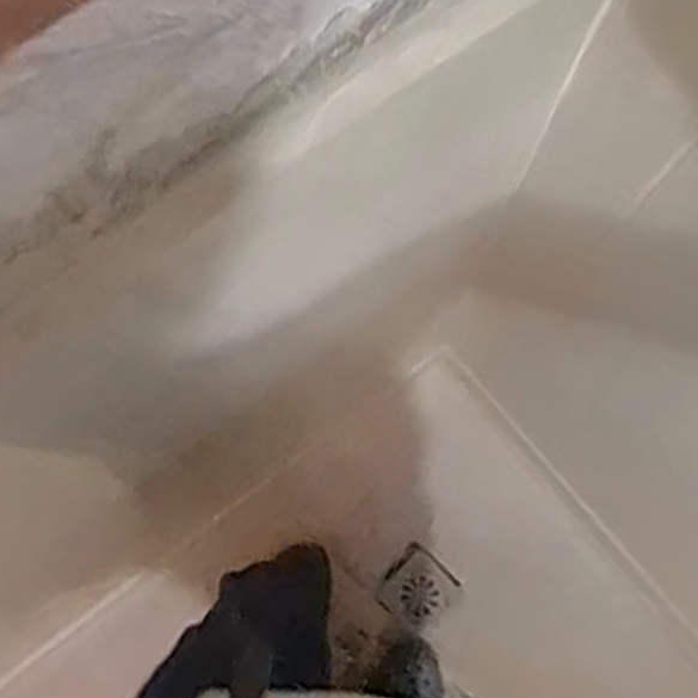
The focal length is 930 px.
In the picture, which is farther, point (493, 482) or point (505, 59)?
point (493, 482)

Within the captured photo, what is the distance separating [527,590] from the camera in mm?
1448

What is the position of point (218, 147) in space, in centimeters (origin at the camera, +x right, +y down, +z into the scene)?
(-5.4, -8.4, 37.9)

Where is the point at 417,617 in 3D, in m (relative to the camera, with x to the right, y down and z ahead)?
(0.106, 0.412, 1.475)

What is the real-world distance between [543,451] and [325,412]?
34.5 cm

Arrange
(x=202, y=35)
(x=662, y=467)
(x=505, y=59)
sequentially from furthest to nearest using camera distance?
(x=662, y=467)
(x=505, y=59)
(x=202, y=35)

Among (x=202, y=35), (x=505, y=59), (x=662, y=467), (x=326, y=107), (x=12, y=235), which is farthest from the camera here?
(x=662, y=467)

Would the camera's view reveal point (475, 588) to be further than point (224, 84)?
Yes

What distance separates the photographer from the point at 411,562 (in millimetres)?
1485

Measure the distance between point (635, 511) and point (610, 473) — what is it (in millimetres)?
66

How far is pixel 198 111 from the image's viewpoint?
0.344 m

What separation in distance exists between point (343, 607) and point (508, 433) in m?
0.373

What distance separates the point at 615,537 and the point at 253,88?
1.212m

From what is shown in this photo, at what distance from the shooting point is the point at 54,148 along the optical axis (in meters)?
0.302

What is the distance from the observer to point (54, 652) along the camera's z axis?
1428 mm

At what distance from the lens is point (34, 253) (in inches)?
14.06

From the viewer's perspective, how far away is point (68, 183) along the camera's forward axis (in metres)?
0.327

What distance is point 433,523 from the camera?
4.858 feet

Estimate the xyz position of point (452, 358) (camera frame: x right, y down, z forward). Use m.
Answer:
(0.162, 0.013, 1.442)

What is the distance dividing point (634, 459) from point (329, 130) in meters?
1.111

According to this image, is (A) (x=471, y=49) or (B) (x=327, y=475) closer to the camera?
(A) (x=471, y=49)

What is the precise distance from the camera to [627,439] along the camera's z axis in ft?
4.597

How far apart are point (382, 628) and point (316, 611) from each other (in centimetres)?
10.9
